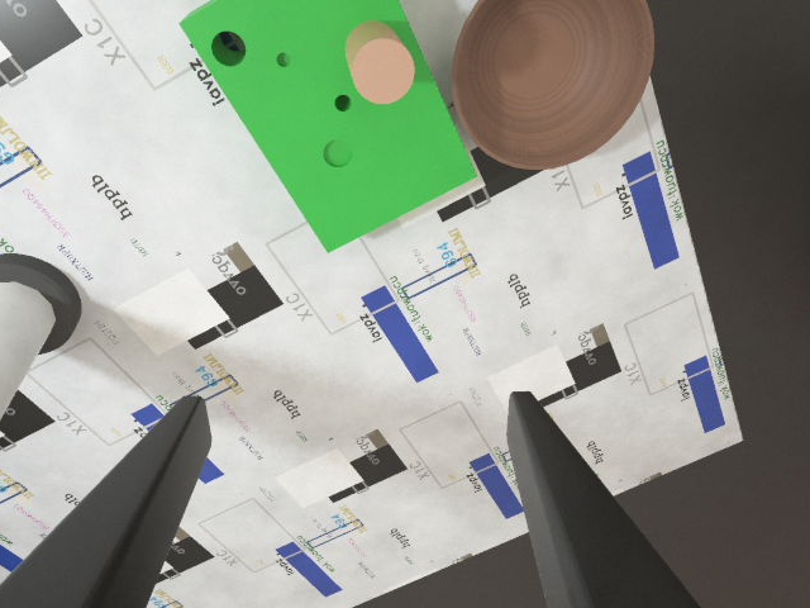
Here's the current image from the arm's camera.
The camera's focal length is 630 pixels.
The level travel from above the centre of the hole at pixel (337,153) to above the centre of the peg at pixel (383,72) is 0.073 meters.
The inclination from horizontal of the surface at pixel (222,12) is 0°.
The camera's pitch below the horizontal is 57°.
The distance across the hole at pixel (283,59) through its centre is 0.009 meters.
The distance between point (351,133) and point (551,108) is 0.165 meters.
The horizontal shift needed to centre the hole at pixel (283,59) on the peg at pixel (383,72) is 0.058 meters.
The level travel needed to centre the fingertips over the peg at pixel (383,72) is 0.039 meters.
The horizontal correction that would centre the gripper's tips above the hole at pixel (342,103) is 0.024 meters.
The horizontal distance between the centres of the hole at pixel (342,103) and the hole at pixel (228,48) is 0.080 meters.
